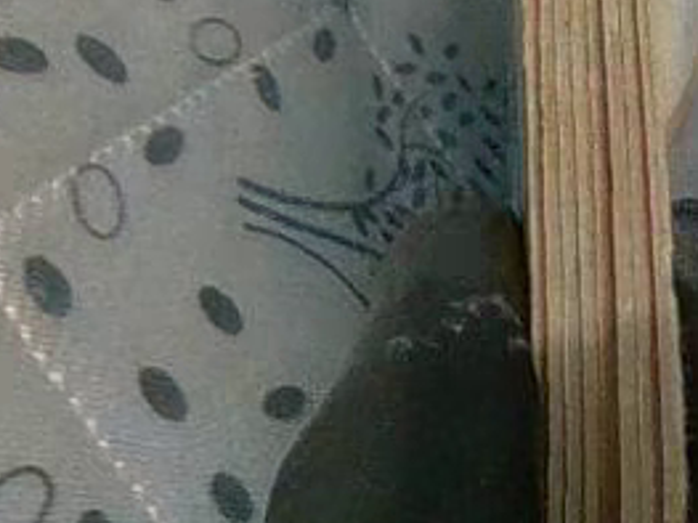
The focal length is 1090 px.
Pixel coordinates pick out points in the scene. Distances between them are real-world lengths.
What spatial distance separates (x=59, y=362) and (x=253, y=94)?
52mm

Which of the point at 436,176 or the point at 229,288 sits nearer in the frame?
the point at 229,288

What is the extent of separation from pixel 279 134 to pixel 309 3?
0.027 m

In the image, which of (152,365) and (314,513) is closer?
(314,513)

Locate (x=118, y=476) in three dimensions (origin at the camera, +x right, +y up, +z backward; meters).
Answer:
(-0.027, -0.025, -0.134)

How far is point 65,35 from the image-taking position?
5.67 inches

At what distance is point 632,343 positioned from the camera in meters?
0.065

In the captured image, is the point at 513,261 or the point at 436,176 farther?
the point at 436,176

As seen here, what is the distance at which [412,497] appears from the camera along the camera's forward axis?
58 millimetres

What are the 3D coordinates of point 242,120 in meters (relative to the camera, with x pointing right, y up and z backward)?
(-0.015, 0.020, -0.159)

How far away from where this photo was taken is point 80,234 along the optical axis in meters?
0.137

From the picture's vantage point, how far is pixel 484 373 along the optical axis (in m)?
0.066

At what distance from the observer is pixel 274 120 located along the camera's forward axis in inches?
6.44

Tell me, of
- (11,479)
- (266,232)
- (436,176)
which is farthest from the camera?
(436,176)

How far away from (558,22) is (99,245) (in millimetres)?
78

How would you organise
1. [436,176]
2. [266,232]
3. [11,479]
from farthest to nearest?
[436,176] > [266,232] > [11,479]

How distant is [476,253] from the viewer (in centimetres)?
7.7

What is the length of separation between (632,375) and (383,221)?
0.113 meters

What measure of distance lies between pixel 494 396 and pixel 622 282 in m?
0.011

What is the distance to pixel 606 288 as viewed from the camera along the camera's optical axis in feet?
0.221

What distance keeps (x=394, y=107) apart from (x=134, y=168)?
0.057 metres

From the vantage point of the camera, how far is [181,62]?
0.507 feet

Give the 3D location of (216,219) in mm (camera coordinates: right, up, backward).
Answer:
(-18, 6, -150)
